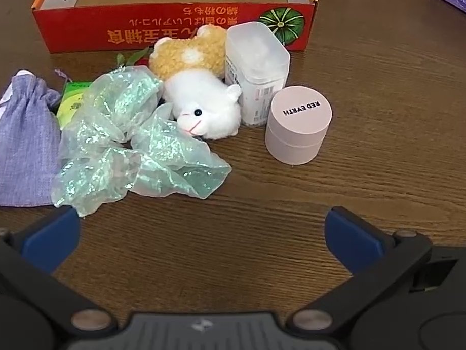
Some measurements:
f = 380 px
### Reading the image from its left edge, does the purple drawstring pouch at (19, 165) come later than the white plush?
no

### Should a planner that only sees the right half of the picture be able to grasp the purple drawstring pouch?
no

